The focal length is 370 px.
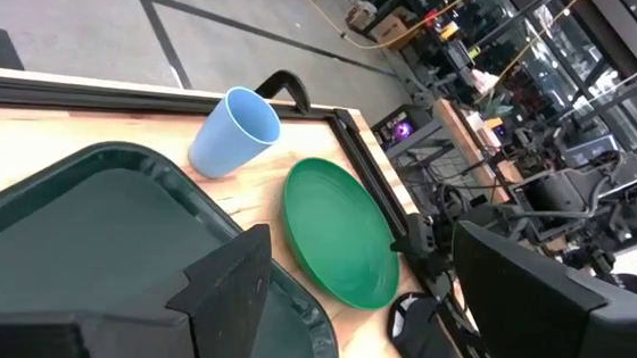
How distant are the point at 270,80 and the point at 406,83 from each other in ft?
15.329

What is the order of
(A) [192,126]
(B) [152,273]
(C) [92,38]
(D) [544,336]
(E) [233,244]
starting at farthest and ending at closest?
(C) [92,38], (A) [192,126], (B) [152,273], (E) [233,244], (D) [544,336]

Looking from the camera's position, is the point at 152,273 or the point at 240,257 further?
the point at 152,273

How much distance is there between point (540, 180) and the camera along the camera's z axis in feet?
1.584

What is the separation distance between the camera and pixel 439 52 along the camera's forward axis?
14.474 ft

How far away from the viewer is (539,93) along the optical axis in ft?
13.727

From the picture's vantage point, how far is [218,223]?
0.424 metres

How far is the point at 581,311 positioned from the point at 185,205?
40.9 centimetres

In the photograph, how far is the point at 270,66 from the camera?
264.0 centimetres

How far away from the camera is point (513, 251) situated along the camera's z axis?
3.21 inches

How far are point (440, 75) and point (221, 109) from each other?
4.750m

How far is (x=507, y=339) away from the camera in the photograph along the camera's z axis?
7.9cm

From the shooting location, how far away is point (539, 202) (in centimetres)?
47.8

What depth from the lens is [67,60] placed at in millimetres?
1435

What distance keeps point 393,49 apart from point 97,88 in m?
5.160

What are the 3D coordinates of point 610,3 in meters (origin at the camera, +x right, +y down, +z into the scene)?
(3.159, -1.898, 3.840)

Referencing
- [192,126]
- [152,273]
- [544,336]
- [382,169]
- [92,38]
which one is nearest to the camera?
[544,336]

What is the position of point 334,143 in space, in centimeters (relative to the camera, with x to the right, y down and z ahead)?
(3.5, -7.4, 77.4)

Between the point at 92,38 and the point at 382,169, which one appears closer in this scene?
the point at 382,169

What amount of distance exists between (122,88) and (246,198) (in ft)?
0.652

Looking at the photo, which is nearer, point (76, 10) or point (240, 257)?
point (240, 257)

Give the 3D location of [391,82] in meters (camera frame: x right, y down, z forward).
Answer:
(0.961, -1.265, 4.769)

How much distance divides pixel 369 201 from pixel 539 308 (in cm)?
62.4
